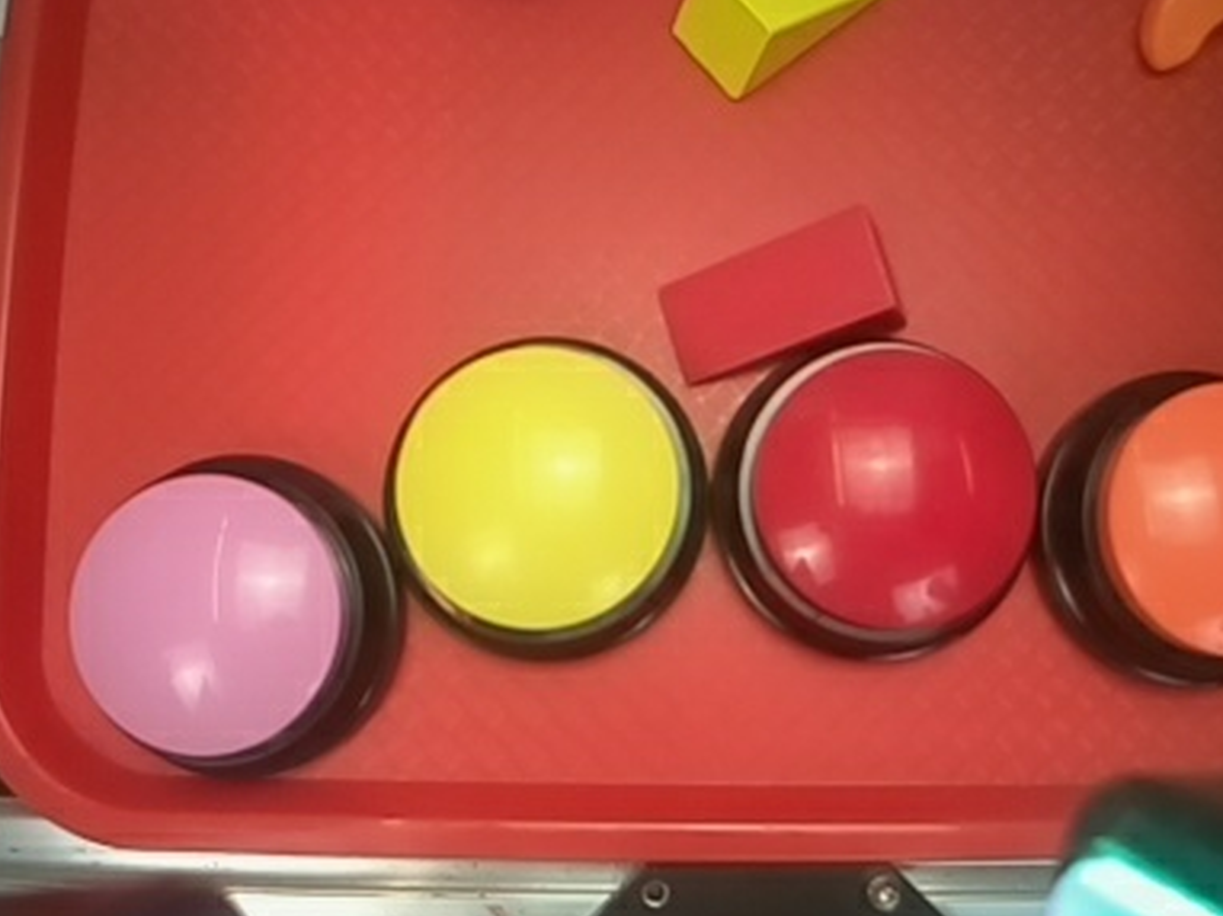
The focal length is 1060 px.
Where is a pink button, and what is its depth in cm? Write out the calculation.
Pixel: (212, 616)
Opposite edges: (105, 521), (310, 710)
Apparent size = sqrt((310 - 105)^2 + (710 - 521)^2) = 279 px
True size: about 7.1 cm
Distance = focal length * true size / apparent size = 1060 * 7.1 / 279 = 27.0 cm
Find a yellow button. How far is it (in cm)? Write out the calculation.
Pixel: (542, 491)
Opposite edges: (465, 365), (630, 629)
Apparent size = sqrt((630 - 465)^2 + (629 - 365)^2) = 311 px
True size: about 7.9 cm
Distance = focal length * true size / apparent size = 1060 * 7.9 / 311 = 26.9 cm
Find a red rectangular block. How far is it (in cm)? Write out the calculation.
Pixel: (779, 293)
Opposite edges: (666, 328), (885, 266)
Apparent size = sqrt((885 - 666)^2 + (328 - 266)^2) = 228 px
True size: about 6.2 cm
Distance = focal length * true size / apparent size = 1060 * 6.2 / 228 = 28.8 cm
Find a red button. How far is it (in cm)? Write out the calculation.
Pixel: (888, 491)
Opposite edges: (885, 344), (885, 654)
Apparent size = 654 - 344 = 310 px
True size: about 8.2 cm
Distance = focal length * true size / apparent size = 1060 * 8.2 / 310 = 28.0 cm
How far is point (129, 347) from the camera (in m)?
0.31
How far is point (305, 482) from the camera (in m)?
0.28
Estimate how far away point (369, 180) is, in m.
0.31
